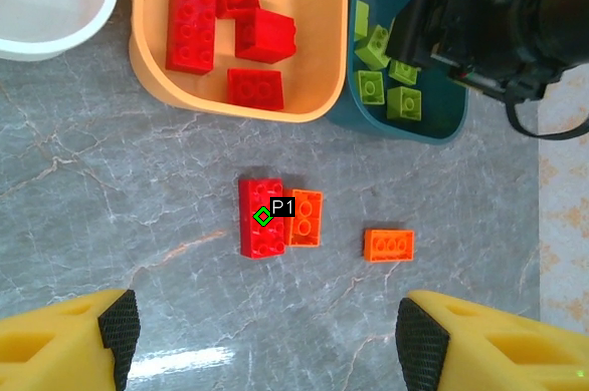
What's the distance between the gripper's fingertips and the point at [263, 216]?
228 millimetres.
